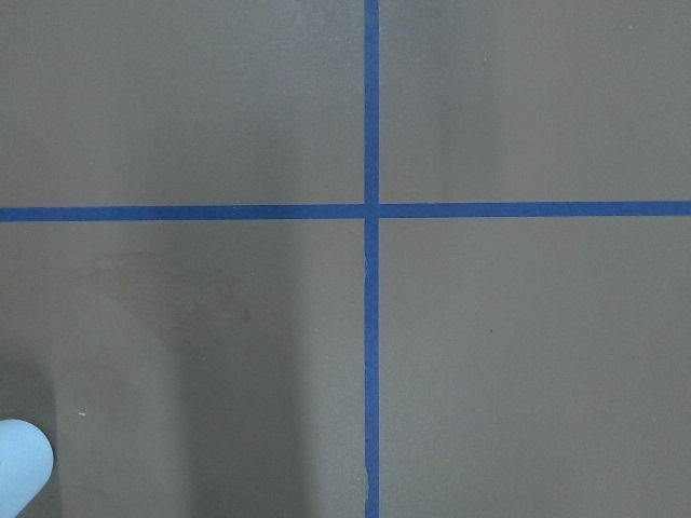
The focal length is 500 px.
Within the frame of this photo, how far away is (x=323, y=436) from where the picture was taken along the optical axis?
0.354 meters

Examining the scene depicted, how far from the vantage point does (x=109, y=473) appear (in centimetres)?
35.8

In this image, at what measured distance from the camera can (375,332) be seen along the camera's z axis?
350 millimetres

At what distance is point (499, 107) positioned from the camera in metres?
0.342

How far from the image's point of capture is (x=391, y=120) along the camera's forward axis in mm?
344

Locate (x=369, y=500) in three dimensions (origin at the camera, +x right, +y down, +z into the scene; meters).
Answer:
(0.017, 0.173, 0.355)

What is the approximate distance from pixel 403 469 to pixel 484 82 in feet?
0.908

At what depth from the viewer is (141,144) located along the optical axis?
348 millimetres

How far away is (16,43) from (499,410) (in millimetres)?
426

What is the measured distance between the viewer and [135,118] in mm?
348

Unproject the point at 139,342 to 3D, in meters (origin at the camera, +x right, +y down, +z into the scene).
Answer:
(-0.146, 0.061, 0.354)

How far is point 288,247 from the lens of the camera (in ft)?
1.145

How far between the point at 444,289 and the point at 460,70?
0.151m

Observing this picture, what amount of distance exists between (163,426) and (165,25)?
0.283 m

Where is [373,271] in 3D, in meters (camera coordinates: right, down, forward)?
(0.019, 0.010, 0.348)

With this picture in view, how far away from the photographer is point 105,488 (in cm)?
35.9

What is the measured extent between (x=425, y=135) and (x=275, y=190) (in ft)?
0.363

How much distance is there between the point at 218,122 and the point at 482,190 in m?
0.189
